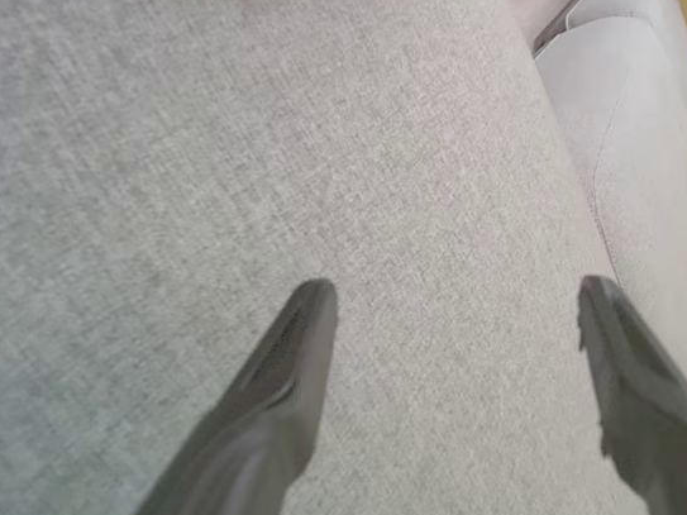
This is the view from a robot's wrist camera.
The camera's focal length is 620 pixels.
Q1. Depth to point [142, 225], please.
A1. Close to 5.0 inches.

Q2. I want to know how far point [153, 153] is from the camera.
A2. Point [153, 153] sits about 5.1 inches away.

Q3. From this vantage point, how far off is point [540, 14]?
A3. 71.8 inches or so.

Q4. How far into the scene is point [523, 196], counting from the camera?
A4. Estimated at 10.6 inches.

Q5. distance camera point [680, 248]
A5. Roughly 29.4 inches.

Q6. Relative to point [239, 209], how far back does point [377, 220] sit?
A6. 1.4 inches behind.

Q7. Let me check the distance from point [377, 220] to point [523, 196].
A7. My estimate is 4.6 inches.

